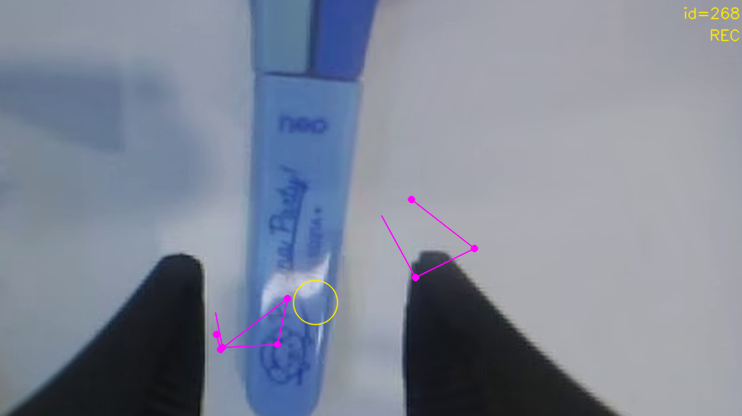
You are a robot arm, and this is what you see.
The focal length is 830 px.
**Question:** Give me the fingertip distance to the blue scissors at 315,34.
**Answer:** 2 inches

